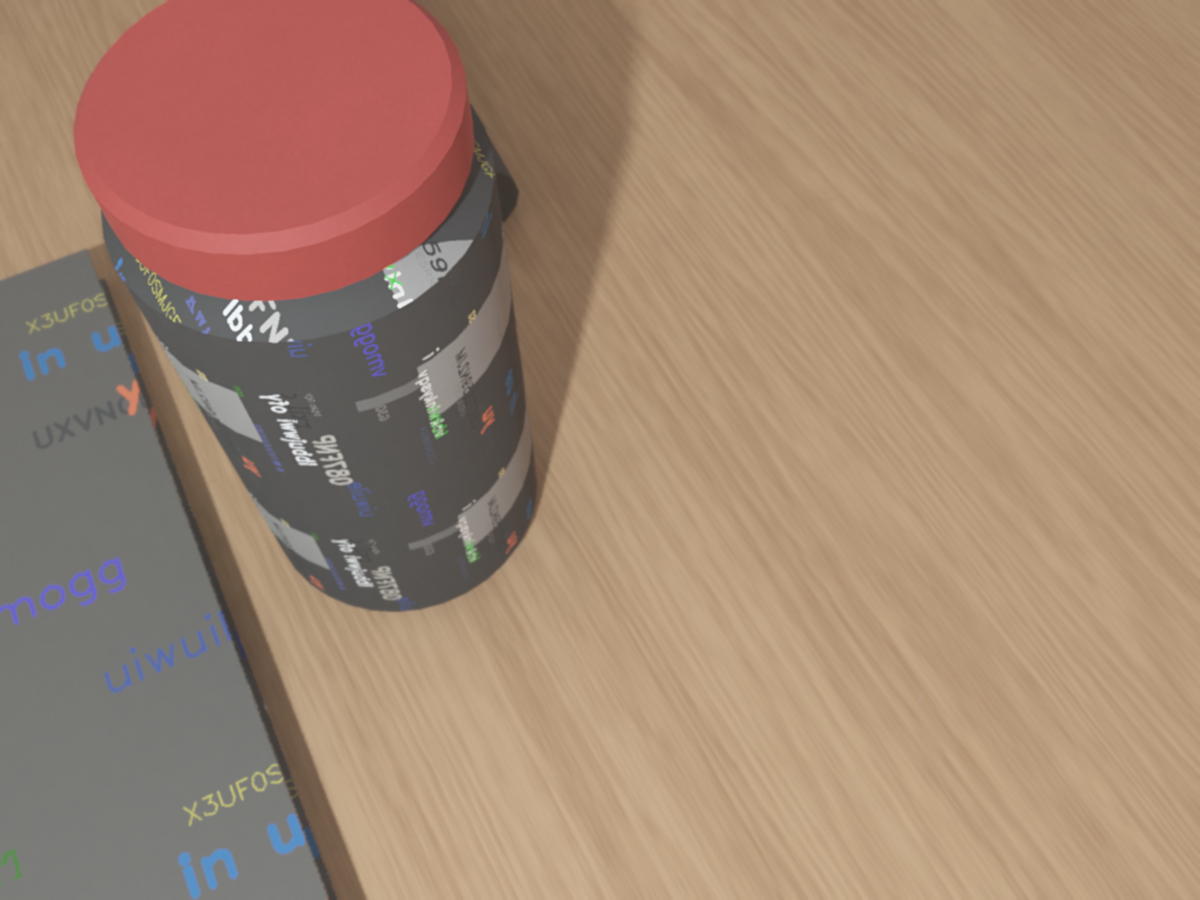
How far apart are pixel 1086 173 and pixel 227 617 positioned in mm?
269

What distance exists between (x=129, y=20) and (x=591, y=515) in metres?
0.237

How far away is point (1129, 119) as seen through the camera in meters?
0.361

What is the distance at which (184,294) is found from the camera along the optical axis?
7.29 inches

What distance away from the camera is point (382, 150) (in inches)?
6.96

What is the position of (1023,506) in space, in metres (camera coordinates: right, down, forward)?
(0.105, 0.014, 0.298)

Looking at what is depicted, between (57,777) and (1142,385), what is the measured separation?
0.279 meters

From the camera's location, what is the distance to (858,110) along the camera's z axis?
365 millimetres

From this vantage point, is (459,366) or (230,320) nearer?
(230,320)

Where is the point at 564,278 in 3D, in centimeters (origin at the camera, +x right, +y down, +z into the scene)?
(-1.0, -4.8, 33.6)

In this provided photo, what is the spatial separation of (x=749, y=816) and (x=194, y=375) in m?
0.150

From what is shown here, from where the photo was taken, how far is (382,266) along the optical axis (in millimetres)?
182

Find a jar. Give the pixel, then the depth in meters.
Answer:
(325, 278), 0.178 meters

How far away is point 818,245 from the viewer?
0.340 metres

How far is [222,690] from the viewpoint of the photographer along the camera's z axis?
0.264 meters

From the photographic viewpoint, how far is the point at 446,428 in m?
0.222

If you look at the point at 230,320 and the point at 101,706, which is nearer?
the point at 230,320

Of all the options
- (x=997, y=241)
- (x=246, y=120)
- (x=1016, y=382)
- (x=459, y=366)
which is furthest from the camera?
(x=997, y=241)
